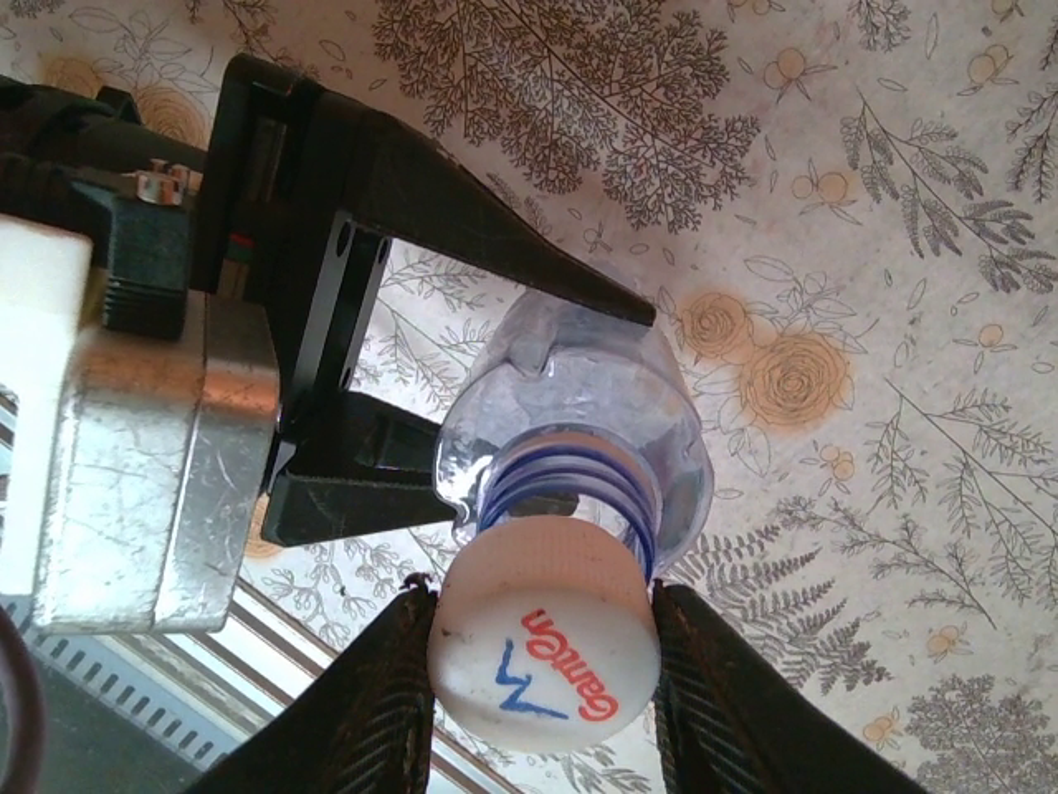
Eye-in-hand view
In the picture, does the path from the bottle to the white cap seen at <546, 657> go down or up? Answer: down
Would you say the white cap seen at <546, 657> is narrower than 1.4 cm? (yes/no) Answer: no
